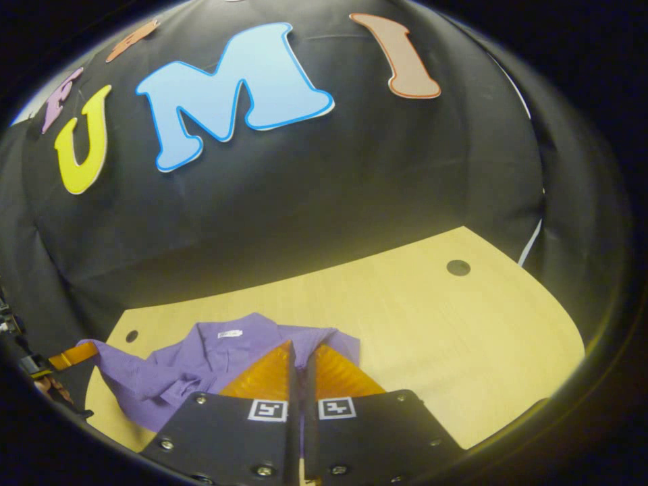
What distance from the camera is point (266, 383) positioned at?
0.083 m

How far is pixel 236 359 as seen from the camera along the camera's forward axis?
30.5 centimetres

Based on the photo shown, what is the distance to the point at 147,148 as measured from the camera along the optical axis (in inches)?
11.24

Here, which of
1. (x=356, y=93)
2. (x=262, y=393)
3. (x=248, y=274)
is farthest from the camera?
(x=248, y=274)

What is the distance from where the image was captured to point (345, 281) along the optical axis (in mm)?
447

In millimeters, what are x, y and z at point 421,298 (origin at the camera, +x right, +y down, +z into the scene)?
(179, 111, 354)

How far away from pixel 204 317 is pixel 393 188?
0.526 m

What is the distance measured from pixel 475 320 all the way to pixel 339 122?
440 mm

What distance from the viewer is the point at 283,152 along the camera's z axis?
0.341m

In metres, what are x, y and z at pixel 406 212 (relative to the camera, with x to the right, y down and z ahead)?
(0.186, -0.078, 0.456)

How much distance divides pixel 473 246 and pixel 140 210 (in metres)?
0.775

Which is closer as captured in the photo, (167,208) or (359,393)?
(359,393)

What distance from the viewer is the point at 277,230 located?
422 millimetres

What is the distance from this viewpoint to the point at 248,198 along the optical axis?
0.377 meters

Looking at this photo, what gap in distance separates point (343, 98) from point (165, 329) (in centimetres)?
67.8

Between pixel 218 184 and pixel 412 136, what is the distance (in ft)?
1.289

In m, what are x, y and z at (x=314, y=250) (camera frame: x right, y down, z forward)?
(-0.021, 0.017, 0.465)

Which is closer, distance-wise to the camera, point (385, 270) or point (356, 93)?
point (356, 93)

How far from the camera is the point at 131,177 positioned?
30.3cm

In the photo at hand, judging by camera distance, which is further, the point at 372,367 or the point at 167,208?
the point at 167,208

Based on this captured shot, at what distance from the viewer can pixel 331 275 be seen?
18.82 inches

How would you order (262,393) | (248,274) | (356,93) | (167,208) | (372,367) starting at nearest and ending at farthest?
(262,393) < (372,367) < (356,93) < (167,208) < (248,274)

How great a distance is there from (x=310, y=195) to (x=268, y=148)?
12.4 cm
